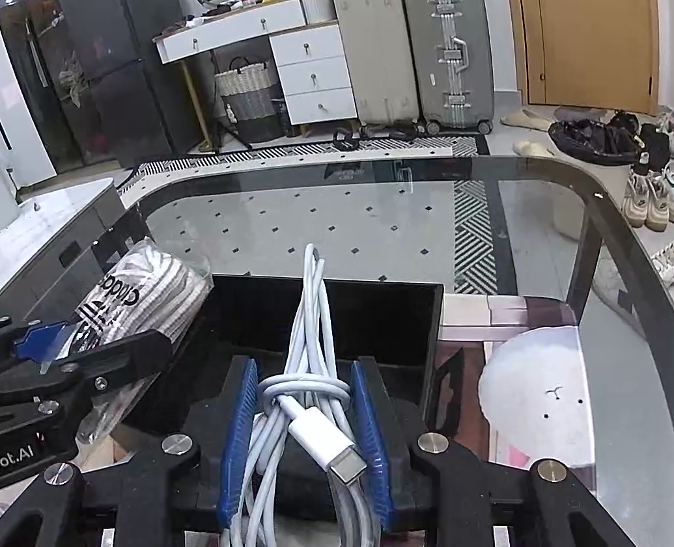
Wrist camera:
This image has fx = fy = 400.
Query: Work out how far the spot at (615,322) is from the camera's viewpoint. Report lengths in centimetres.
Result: 26.7cm
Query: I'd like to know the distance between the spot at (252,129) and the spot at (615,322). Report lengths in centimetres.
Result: 206.9cm
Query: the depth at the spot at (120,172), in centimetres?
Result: 223.4cm
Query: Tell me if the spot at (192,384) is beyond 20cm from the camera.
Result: yes
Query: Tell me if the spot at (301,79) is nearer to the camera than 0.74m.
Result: no
